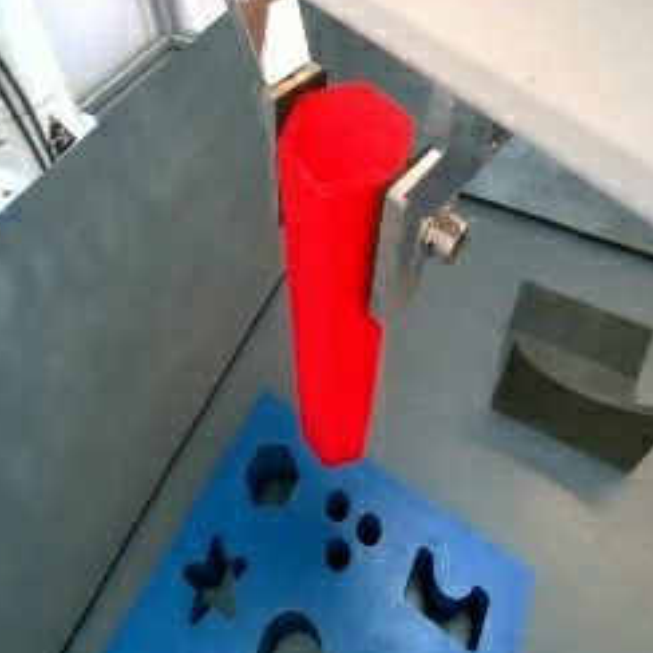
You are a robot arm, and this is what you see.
Operator: How far is point (145, 442) from where the picture was taken? Answer in a sentence.
Robot: I'd estimate 368 mm.
Operator: Distance of point (467, 335) from the lens? Answer in a sentence.
Robot: That's 449 mm.
Operator: i need the depth for point (223, 274)
Tell me briefly.
Robot: Roughly 441 mm from the viewpoint.
